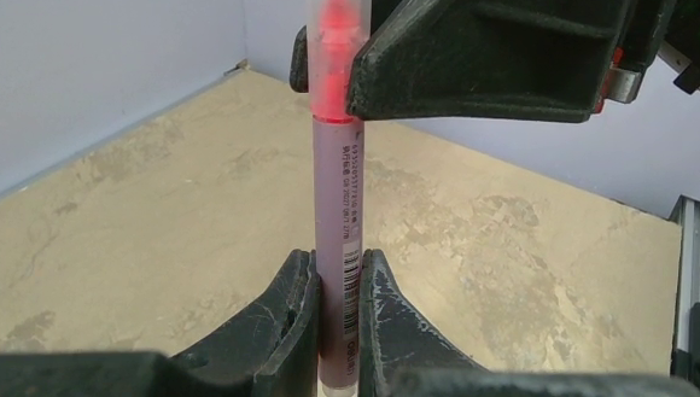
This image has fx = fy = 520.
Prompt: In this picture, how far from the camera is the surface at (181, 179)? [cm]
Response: approximately 65.3 cm

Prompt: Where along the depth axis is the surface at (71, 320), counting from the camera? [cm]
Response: approximately 48.4 cm

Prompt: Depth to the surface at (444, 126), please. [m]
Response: approximately 0.788 m

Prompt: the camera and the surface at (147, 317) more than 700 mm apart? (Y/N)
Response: N

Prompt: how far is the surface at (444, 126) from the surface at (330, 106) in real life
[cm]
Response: approximately 70.7 cm

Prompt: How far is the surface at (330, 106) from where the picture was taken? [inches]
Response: approximately 4.0 in

